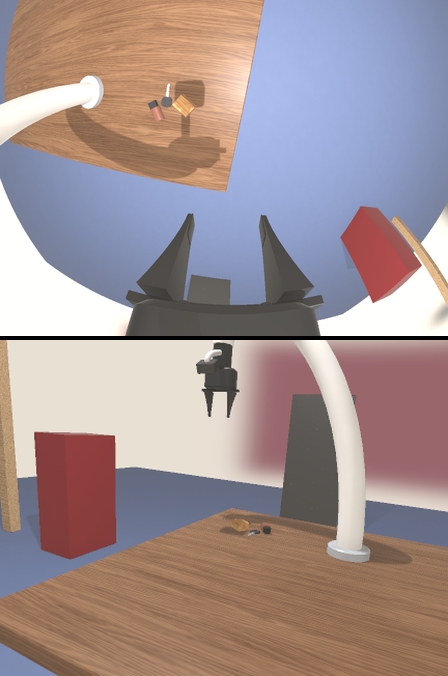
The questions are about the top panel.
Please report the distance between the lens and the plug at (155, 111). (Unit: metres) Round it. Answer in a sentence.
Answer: The camera sees the plug at (155, 111) at a depth of 0.35 metres.
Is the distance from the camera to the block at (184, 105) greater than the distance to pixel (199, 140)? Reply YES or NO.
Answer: NO
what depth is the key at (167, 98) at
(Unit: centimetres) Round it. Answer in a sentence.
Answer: From the viewpoint of this photo, the key at (167, 98) is 35 centimetres away.
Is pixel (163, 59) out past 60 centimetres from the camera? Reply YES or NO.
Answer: NO
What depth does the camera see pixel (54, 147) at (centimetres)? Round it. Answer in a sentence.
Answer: The camera sees pixel (54, 147) at a depth of 42 centimetres.
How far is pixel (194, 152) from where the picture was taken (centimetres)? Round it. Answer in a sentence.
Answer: From where the picture was taken, pixel (194, 152) is about 41 centimetres away.
